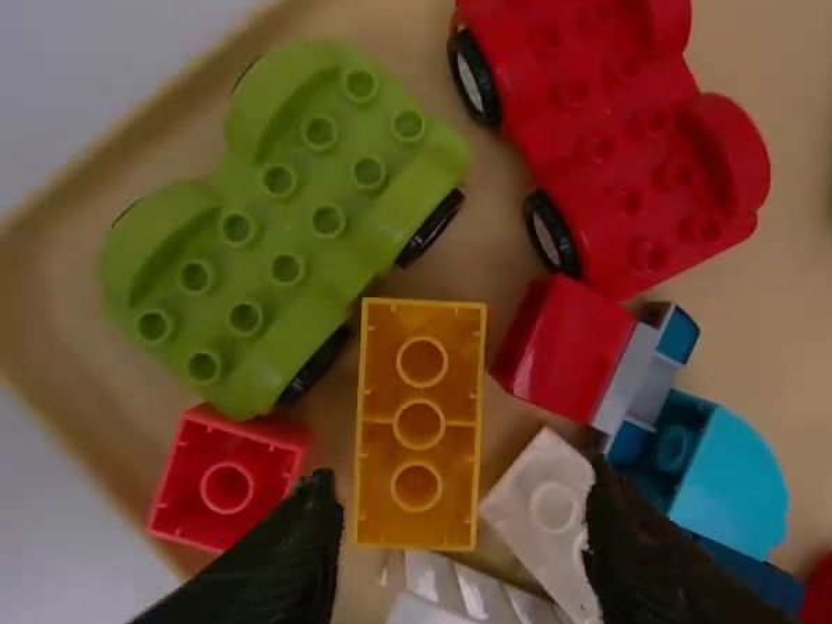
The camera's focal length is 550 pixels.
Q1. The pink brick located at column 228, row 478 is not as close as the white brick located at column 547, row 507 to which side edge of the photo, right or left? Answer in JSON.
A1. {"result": "right"}

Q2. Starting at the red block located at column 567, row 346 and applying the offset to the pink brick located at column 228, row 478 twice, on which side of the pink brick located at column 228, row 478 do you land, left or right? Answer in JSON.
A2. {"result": "left"}

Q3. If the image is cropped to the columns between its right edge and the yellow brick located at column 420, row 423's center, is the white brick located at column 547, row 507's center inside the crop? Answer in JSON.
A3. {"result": "yes"}

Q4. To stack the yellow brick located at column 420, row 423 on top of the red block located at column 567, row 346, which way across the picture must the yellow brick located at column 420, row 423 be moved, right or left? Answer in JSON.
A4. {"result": "right"}

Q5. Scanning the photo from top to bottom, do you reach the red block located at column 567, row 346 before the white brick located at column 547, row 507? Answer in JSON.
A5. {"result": "yes"}

